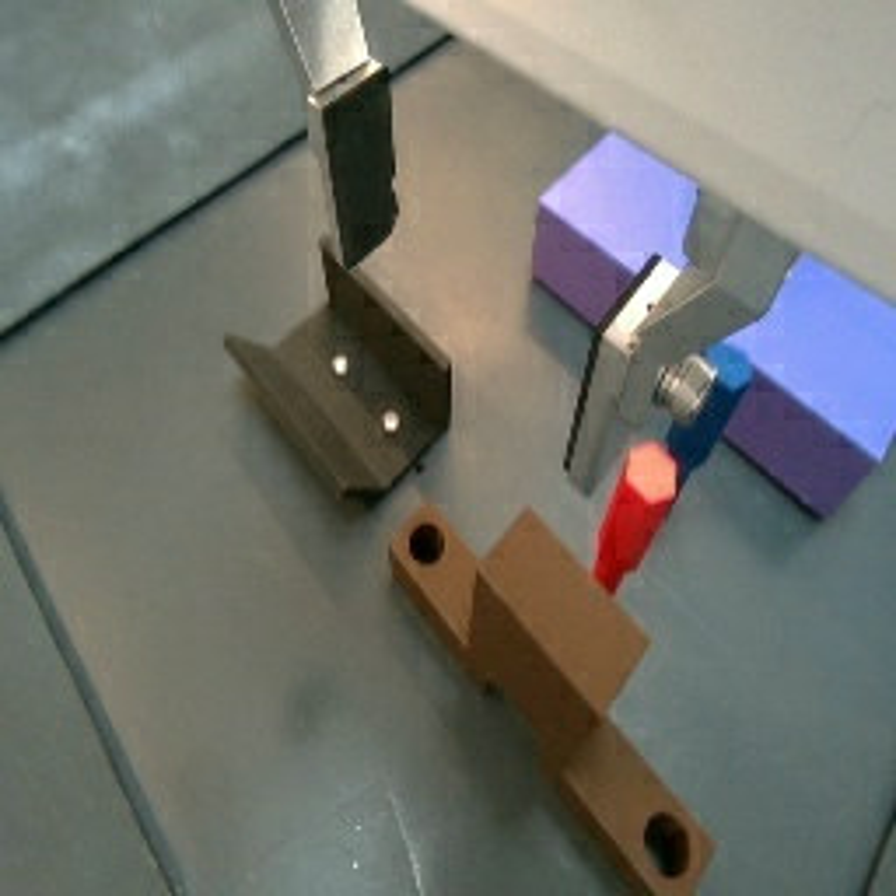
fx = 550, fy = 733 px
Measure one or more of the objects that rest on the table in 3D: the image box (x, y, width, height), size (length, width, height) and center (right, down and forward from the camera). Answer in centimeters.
1. brown block with holes: [469, 511, 179, 259]; [5.8, 3.3, 10.0]; [4.0, 7.3, 24.5] cm
2. black metal bracket: [224, 242, 228, 258]; [11.9, 8.6, 4.7]; [-7.0, -3.1, 34.5] cm

